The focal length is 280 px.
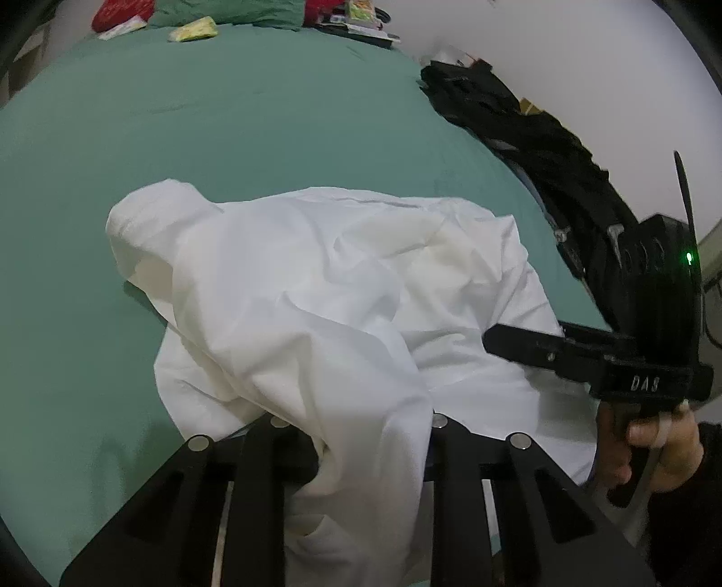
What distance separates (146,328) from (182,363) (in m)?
0.027

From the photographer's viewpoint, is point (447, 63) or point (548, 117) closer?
point (548, 117)

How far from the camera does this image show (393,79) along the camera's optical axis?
19.19 inches

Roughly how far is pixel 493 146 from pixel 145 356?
0.581m

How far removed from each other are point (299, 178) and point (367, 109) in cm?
21.7

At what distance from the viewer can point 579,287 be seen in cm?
31.3

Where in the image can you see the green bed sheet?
(225, 116)

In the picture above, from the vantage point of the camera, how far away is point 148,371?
3.70 inches

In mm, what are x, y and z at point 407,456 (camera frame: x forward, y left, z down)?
(63, -13, 42)

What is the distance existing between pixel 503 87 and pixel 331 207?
738 mm

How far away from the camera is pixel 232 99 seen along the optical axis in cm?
22.9

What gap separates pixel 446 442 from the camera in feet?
0.224

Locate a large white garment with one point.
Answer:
(315,288)

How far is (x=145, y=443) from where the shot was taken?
0.078 m

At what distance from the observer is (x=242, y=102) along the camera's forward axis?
230 millimetres

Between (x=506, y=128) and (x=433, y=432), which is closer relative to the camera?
(x=433, y=432)

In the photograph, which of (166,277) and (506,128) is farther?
(506,128)

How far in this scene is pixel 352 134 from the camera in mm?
262

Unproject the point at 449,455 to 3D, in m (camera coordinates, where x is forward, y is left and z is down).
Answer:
(0.062, -0.024, 0.043)
